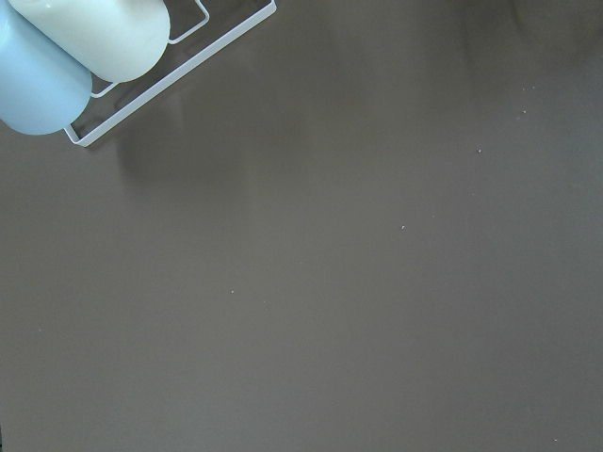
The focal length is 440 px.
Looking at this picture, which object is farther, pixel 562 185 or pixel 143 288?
pixel 143 288

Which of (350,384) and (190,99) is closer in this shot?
(350,384)

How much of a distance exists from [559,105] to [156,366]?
1.382 feet

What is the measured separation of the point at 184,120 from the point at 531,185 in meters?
0.312

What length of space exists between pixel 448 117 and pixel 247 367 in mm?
283

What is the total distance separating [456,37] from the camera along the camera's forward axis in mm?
379

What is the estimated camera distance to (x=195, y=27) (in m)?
0.404

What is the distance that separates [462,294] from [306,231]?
5.64 inches

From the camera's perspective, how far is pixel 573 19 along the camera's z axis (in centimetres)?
36.6

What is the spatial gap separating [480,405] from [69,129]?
0.446 meters

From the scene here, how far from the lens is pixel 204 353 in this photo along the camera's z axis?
1.314 feet

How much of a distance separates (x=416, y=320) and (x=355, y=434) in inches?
4.44

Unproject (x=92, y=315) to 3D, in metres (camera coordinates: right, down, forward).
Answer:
(-0.199, 0.083, 0.416)

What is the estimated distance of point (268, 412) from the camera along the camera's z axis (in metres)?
0.391

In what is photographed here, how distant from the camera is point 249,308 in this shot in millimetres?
396

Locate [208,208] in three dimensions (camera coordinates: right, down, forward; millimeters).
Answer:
(-86, -18, 404)

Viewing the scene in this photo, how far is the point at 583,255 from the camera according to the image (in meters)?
0.358

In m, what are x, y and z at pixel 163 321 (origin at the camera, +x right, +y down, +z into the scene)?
(-0.128, 0.086, 0.407)

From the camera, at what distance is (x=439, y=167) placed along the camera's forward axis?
37.8 cm

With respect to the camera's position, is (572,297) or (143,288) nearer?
(572,297)

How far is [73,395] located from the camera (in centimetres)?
41.7
